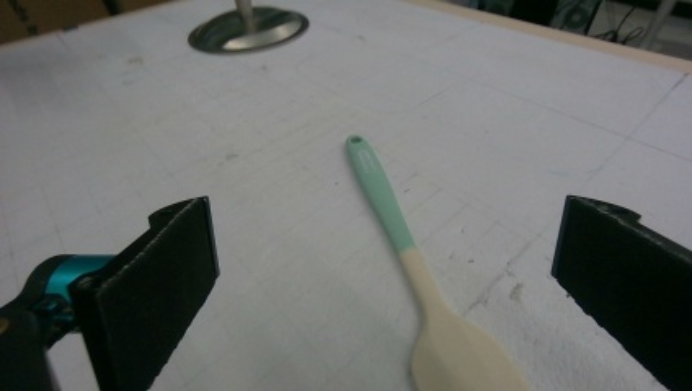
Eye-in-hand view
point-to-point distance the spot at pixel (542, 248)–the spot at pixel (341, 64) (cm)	25.7
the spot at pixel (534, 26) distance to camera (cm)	40.0
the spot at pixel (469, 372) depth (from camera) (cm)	14.2
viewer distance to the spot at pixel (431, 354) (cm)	14.8
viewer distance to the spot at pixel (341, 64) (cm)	35.5
